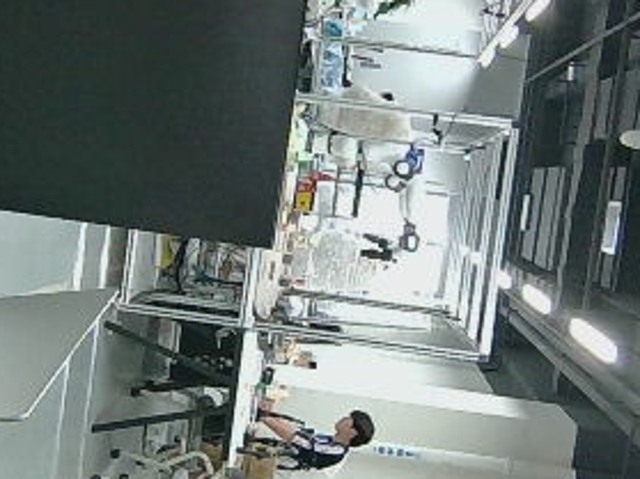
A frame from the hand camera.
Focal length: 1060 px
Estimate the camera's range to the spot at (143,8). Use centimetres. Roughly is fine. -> About 79 centimetres.
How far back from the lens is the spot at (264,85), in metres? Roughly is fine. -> About 0.79 metres.
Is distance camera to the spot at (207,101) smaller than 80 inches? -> Yes.
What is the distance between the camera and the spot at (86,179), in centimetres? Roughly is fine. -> About 82 centimetres.
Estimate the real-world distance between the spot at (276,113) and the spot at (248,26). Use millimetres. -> About 67 millimetres.
